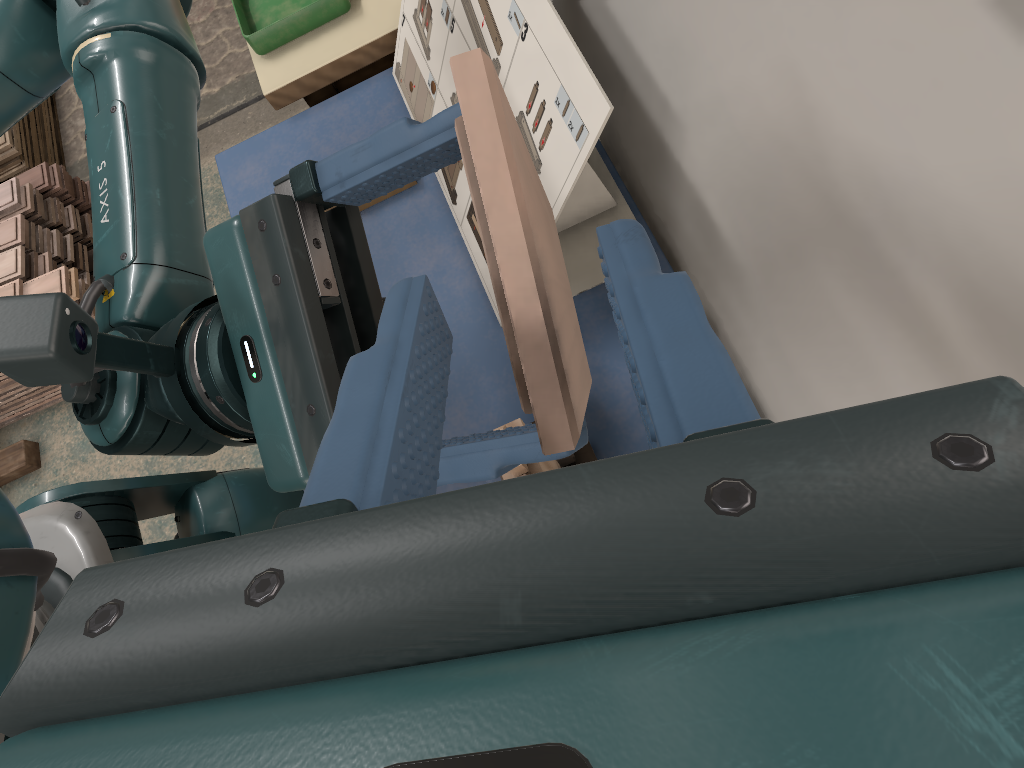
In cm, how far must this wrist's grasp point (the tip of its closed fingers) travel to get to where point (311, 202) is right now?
12.4

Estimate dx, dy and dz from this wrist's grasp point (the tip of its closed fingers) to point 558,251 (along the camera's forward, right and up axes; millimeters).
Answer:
(128, 19, 36)

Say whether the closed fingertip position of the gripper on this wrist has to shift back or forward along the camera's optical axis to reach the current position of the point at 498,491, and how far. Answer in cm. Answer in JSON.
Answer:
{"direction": "back", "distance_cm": 8.3}

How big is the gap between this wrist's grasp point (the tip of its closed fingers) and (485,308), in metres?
0.565

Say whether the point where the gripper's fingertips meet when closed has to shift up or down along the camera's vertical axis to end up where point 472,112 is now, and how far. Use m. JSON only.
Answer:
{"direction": "up", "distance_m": 0.041}

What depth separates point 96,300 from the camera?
0.298 metres

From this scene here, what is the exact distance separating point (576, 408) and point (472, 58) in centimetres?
9.0

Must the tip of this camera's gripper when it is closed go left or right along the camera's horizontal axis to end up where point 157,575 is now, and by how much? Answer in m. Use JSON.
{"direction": "left", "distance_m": 0.045}

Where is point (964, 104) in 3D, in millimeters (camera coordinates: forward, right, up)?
(230, 172, 106)

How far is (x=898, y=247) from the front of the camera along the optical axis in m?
0.305

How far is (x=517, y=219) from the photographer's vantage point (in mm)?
146

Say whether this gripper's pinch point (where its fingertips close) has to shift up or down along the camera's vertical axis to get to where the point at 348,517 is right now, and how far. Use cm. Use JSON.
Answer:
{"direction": "down", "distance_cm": 4.0}

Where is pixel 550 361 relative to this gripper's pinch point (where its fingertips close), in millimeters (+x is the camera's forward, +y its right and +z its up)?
(-3, 7, -19)

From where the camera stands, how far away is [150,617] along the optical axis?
0.224ft

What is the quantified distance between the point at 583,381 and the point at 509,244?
0.096 metres

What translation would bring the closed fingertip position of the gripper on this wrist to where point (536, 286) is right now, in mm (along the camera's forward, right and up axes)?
(-4, 4, -1)

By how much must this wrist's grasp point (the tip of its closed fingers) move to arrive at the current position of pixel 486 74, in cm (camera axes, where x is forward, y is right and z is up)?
(-0.6, -0.8, 4.9)

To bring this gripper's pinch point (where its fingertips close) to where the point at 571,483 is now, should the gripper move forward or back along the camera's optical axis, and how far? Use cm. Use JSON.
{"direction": "back", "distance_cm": 8.5}

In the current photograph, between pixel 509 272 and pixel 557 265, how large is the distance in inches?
3.73

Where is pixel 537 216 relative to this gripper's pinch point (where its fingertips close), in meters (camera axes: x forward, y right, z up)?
(0.033, 0.006, 0.026)
